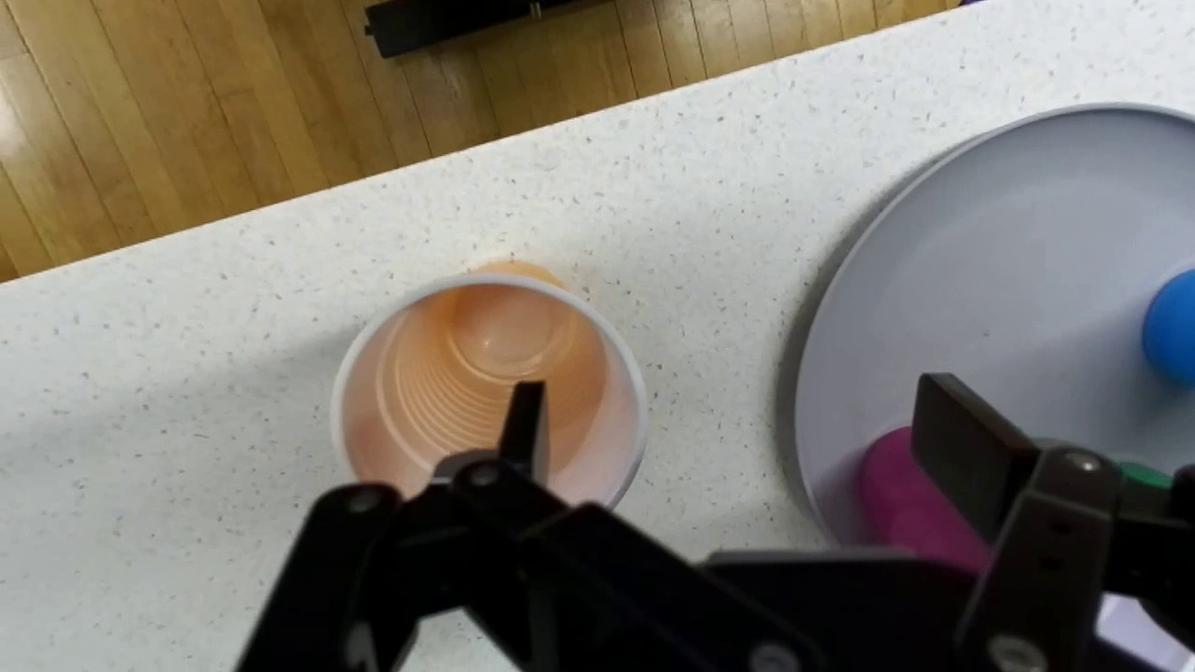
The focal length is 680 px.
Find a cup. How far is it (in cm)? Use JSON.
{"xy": [487, 329], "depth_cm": 31.1}
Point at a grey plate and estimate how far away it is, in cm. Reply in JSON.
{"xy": [1010, 264], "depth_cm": 32.3}
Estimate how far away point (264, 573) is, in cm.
33.9
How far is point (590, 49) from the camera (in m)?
1.097
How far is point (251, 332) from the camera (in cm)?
30.7
